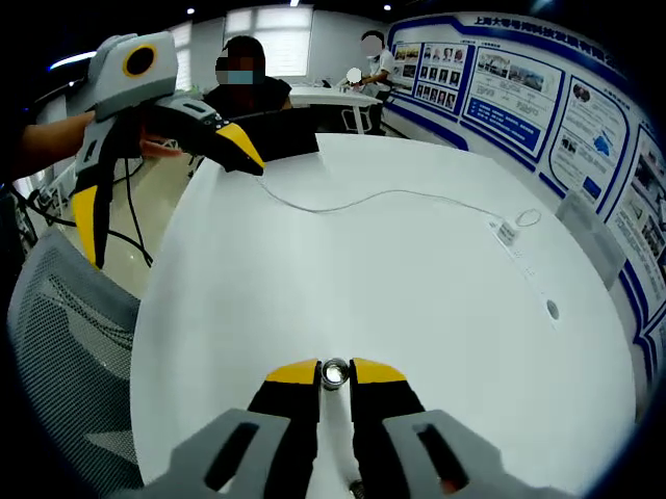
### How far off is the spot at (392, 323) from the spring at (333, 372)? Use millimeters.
They're about 113 mm apart.

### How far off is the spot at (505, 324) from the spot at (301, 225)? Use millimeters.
They're about 307 mm apart.

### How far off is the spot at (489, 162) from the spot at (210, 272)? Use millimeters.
They're about 1055 mm apart.

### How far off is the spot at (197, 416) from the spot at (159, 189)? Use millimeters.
They're about 2537 mm apart.

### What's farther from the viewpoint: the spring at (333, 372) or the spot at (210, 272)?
the spot at (210, 272)

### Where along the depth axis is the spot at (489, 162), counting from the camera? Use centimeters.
Around 72.7 cm.

